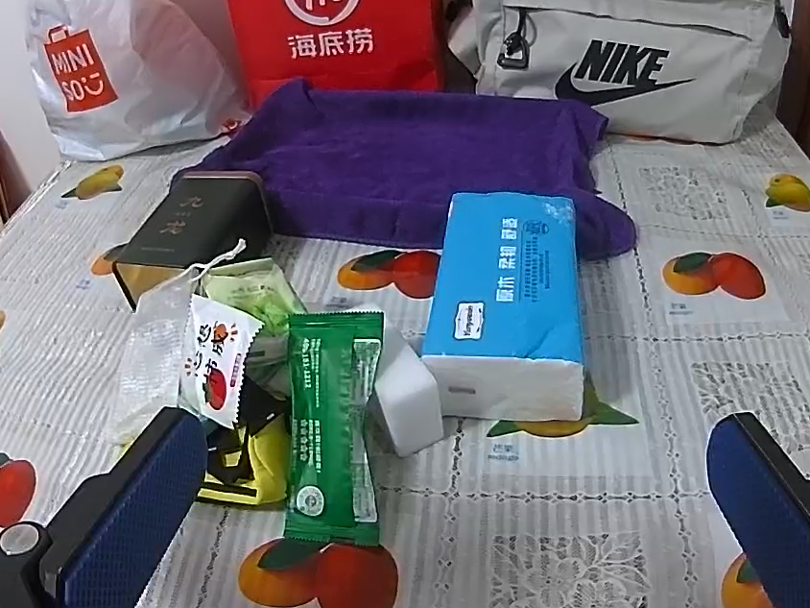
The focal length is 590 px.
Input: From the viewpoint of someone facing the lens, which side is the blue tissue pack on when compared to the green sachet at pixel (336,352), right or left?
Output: Left.
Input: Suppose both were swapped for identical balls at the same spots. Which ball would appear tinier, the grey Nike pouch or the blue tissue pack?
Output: The grey Nike pouch.
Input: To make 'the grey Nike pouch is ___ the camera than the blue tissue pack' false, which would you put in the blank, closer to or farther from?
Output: Closer to.
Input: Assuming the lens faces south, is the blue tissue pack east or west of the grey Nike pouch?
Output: East.
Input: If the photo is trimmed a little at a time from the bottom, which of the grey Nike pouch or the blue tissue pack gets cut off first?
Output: The blue tissue pack.
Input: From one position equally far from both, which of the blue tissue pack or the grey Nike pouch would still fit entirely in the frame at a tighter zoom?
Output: The blue tissue pack.
